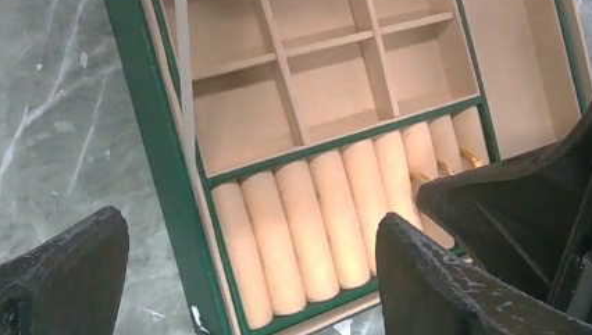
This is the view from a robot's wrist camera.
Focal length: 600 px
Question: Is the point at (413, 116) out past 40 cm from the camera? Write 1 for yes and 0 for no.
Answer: 0

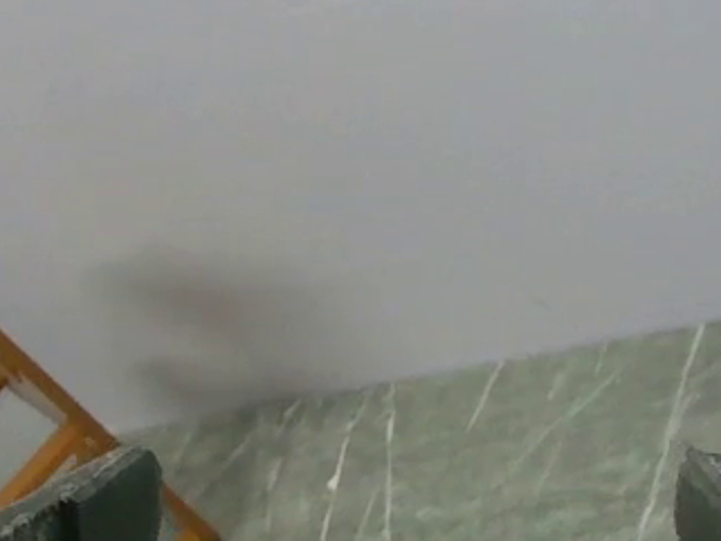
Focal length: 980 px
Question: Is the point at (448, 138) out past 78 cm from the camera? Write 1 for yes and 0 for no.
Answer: 0

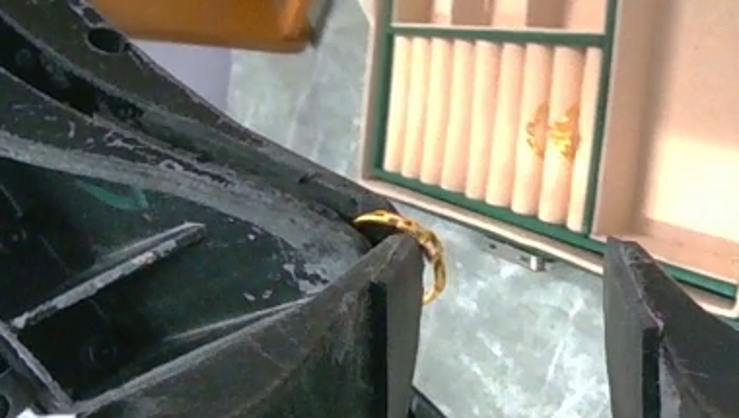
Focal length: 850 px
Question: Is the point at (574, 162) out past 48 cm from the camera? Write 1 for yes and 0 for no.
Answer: 0

